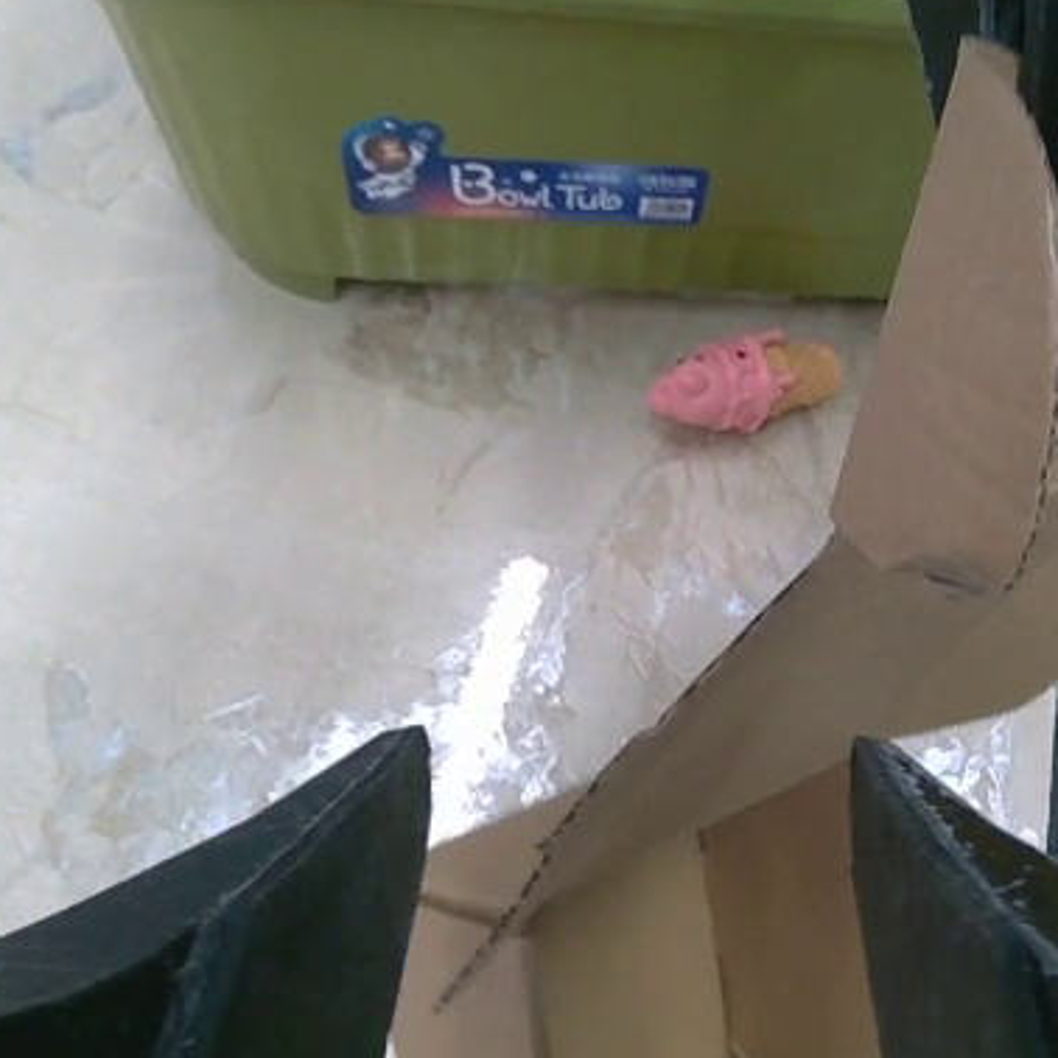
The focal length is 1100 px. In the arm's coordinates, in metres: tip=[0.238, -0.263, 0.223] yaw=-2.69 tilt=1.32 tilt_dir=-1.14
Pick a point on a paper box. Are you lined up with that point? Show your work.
Paper box: pixel (636, 1037)
Going straight down, the gripper lands at: (593, 954)
Error right in the image ≈ 0.013 m
Error up in the image ≈ -0.021 m
Image right, in the arm's axes = (cos(yaw), sin(yaw)) = (cos(-2.69), sin(-2.69)) = (-0.900, -0.436)
Image up, in the arm's axes = (-sin(yaw), cos(yaw)) = (0.436, -0.900)
Move = error right × image right + error up × image up = 0.013 × (-0.900, -0.436) + (-0.021) × (0.436, -0.900) = (-0.021, 0.013) m
Goal = tip + move = (0.238, -0.263) + (-0.021, 0.013) = (0.217, -0.250) m
Length of the move = √((-0.021)² + 0.013²) = 0.025 m
Lined up (within 0.02 m)? 0.025 ≥ 0.02, so no
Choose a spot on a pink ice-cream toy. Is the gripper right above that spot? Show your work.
Pink ice-cream toy: pixel (743, 384)
Going straight down, the gripper lands at: (593, 954)
Error right in the image ≈ 0.047 m
Error up in the image ≈ 0.200 m
Image right, in the arm's axes = (cos(yaw), sin(yaw)) = (cos(-2.69), sin(-2.69)) = (-0.900, -0.436)
Image up, in the arm's axes = (-sin(yaw), cos(yaw)) = (0.436, -0.900)
Move = error right × image right + error up × image up = 0.047 × (-0.900, -0.436) + 0.200 × (0.436, -0.900) = (0.045, -0.200) m
Goal = tip + move = (0.238, -0.263) + (0.045, -0.200) = (0.283, -0.463) m
Length of the move = √(0.045² + (-0.200)²) = 0.205 m
Lined up (within 0.02 m)? 0.205 ≥ 0.02, so no
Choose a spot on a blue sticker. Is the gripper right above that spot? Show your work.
Blue sticker: pixel (401, 174)
Going straight down, the gripper lands at: (593, 954)
Error right in the image ≈ -0.073 m
Error up in the image ≈ 0.233 m
Image right, in the arm's axes = (cos(yaw), sin(yaw)) = (cos(-2.69), sin(-2.69)) = (-0.900, -0.436)
Image up, in the arm's axes = (-sin(yaw), cos(yaw)) = (0.436, -0.900)
Move = error right × image right + error up × image up = -0.073 × (-0.900, -0.436) + 0.233 × (0.436, -0.900) = (0.167, -0.178) m
Goal = tip + move = (0.238, -0.263) + (0.167, -0.178) = (0.405, -0.441) m
Length of the move = √(0.167² + (-0.178)²) = 0.244 m
Lined up (within 0.02 m)? 0.244 ≥ 0.02, so no
